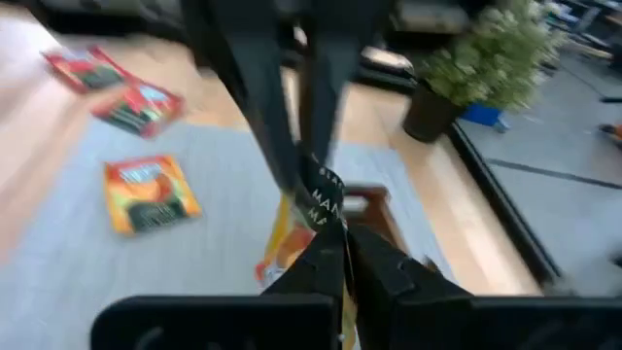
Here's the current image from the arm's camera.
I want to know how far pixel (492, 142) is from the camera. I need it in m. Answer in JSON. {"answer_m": 2.22}
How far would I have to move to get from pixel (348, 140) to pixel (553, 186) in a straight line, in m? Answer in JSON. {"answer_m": 2.21}
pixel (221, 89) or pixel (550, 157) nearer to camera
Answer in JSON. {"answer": "pixel (221, 89)"}
